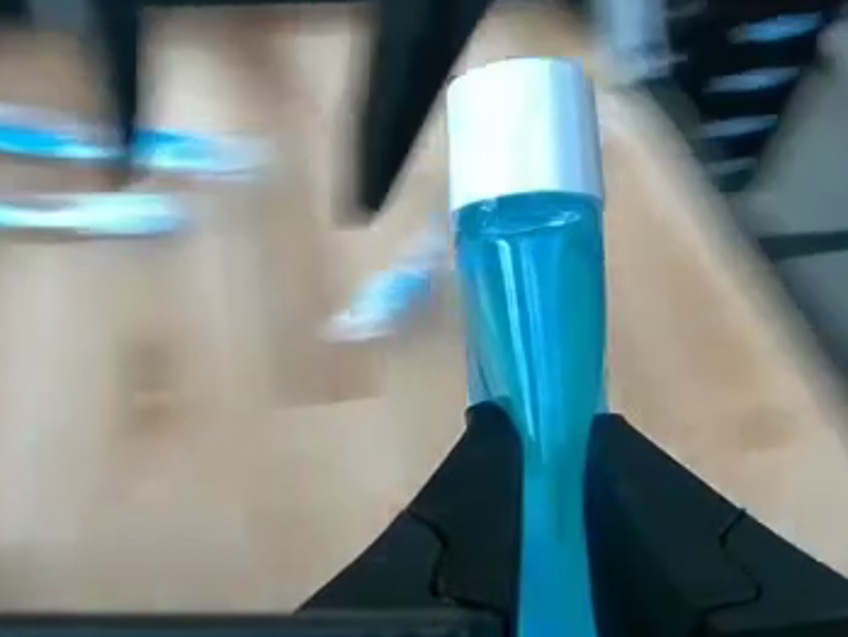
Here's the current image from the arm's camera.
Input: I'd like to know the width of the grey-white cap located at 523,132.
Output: roughly 2.1 cm
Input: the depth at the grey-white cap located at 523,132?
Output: roughly 10.9 cm
